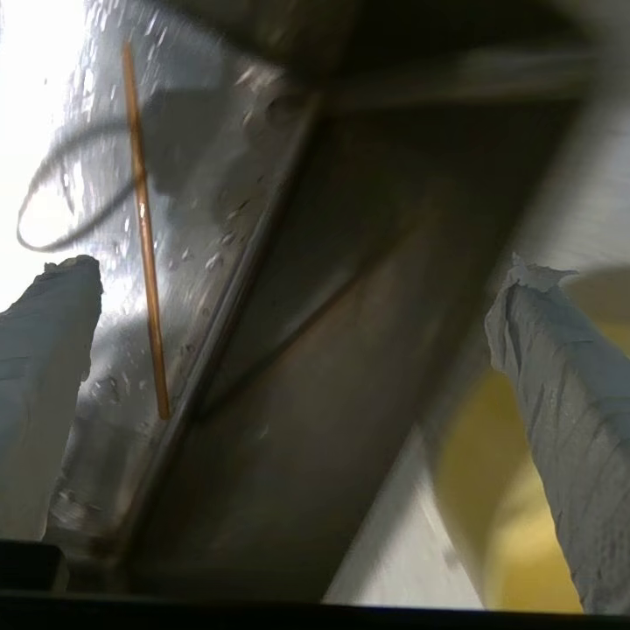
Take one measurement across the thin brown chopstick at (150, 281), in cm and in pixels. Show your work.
True size ≈ 24.6 cm
Edges: (126, 42), (164, 418)
Size in the image = √((164 - 126)² + (418 - 42)²) = 378 px
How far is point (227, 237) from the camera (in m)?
0.382
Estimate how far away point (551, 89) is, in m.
0.202
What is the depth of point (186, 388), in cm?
40.4
